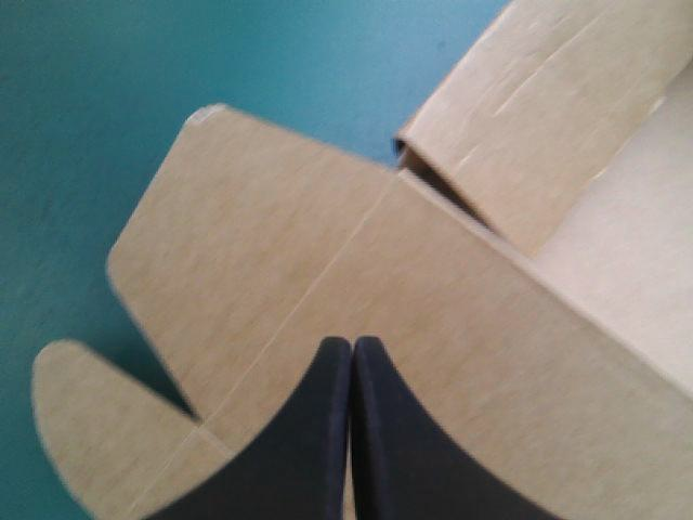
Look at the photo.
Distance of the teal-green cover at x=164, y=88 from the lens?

13.7 in

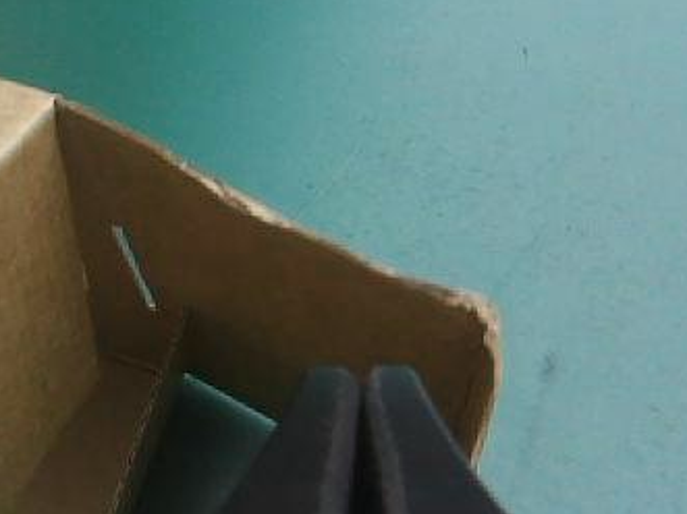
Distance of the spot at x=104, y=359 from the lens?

14.6 in

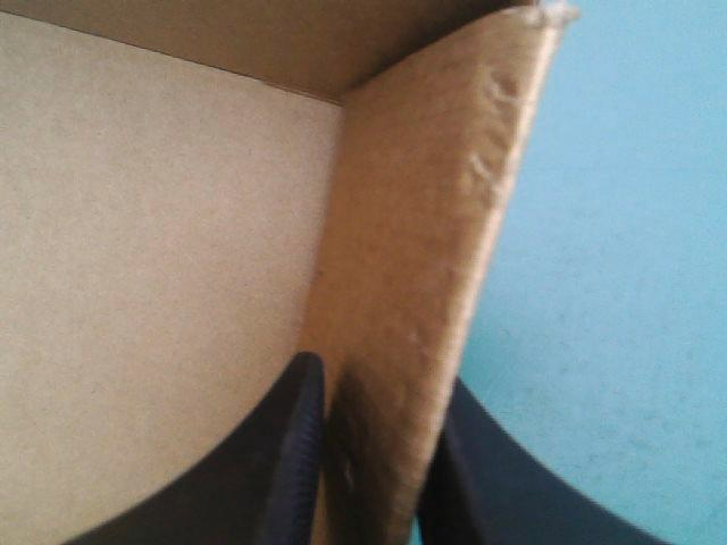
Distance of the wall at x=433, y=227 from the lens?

3.5 in

